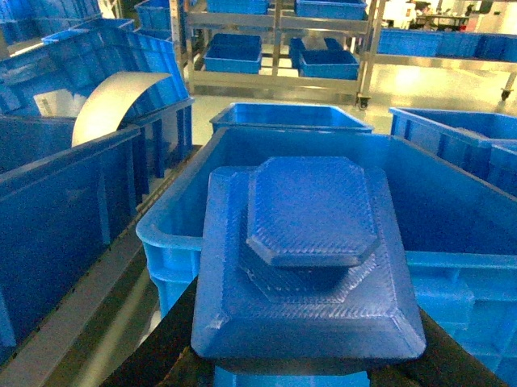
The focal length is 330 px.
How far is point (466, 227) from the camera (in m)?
0.360
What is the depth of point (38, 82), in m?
0.570
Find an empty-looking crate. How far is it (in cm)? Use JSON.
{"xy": [453, 215], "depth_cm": 38.3}
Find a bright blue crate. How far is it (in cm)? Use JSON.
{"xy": [296, 117], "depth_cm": 100.7}
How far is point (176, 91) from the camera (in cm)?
84.7
